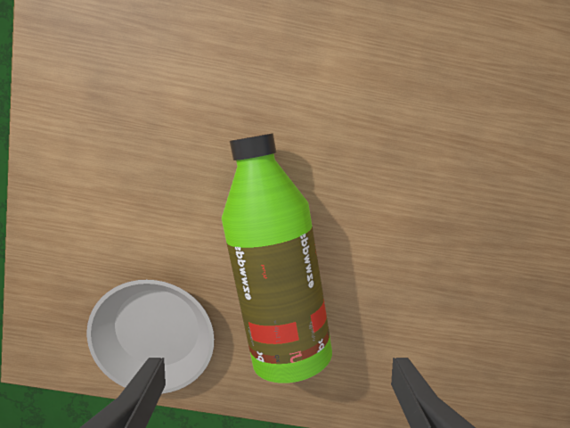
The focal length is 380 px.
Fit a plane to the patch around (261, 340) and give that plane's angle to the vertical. 56 deg.
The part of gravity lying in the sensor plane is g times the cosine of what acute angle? 77 deg.
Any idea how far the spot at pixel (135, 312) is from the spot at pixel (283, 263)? 14.7 cm.
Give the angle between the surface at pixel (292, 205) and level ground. 51 deg.
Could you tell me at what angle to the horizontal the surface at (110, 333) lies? 49 deg.
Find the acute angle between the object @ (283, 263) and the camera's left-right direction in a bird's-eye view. 80 deg.
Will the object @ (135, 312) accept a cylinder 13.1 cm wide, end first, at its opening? No.
